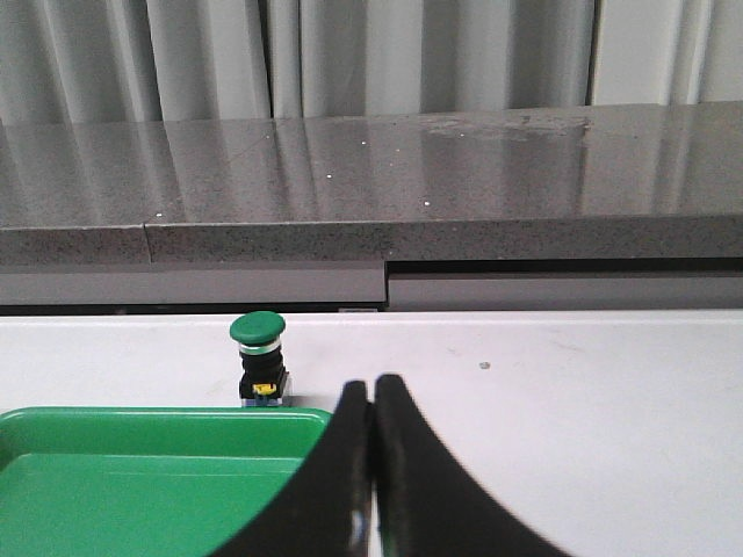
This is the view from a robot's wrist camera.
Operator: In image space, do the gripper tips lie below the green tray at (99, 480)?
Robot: No.
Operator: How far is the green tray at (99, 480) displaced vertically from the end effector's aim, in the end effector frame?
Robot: Down: 7.5 inches.
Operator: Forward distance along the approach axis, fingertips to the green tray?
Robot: Approx. 7.9 inches.
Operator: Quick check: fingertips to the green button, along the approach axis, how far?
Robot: Approx. 10.0 inches.
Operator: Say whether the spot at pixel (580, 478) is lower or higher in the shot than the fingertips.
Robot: Lower.
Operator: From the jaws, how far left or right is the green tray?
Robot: Left: 7.0 inches.
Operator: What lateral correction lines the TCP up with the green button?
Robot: Left: 3.1 inches.
